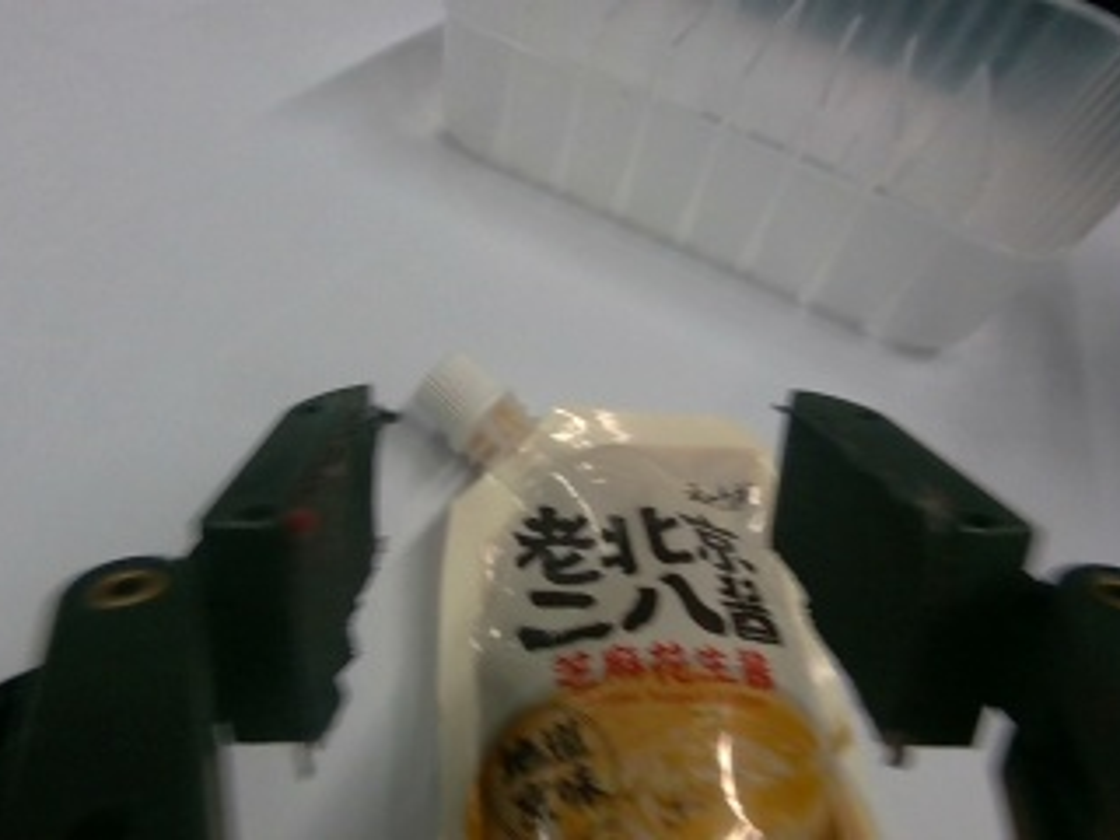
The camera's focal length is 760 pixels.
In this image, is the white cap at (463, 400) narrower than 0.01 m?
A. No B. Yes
A
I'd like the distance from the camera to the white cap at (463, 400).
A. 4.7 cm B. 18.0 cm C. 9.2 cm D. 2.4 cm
B
